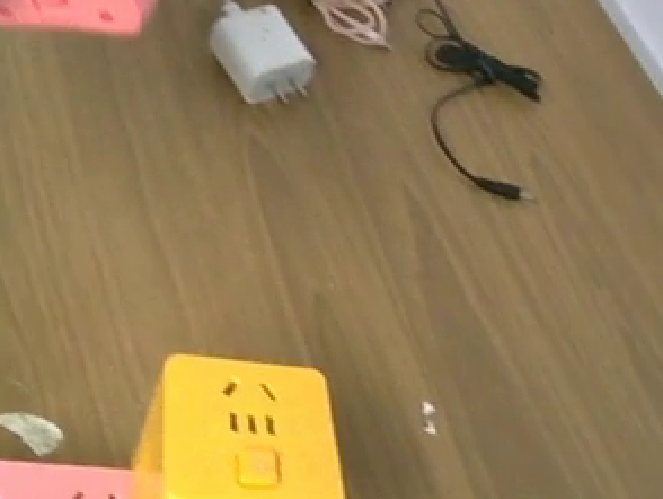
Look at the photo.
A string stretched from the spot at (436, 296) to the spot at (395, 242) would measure 4 cm.
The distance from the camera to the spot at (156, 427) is 30 cm.
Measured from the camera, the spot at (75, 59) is 47 cm away.
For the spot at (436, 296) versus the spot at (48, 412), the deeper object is the spot at (436, 296).
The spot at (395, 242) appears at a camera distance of 47 cm.
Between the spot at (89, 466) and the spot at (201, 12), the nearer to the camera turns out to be the spot at (89, 466).
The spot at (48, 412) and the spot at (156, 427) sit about 10 cm from each other.
